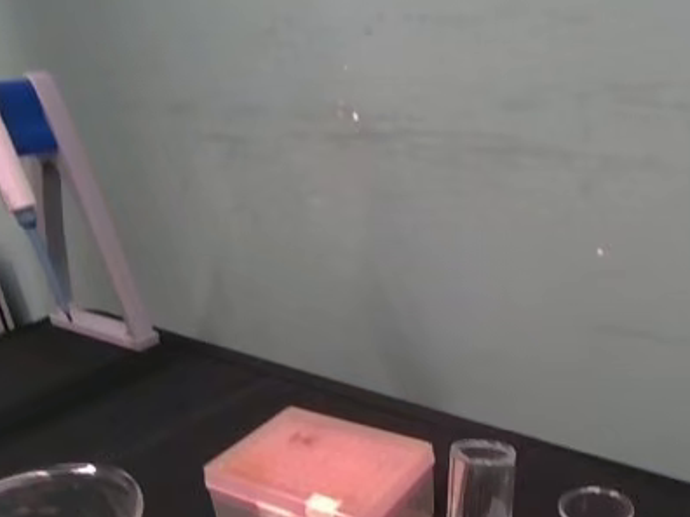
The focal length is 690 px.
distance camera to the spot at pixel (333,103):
904 millimeters
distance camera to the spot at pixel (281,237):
1047 millimeters
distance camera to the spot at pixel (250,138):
1024 millimeters
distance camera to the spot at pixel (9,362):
756 millimeters
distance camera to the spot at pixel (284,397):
605 millimeters
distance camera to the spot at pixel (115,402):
636 millimeters
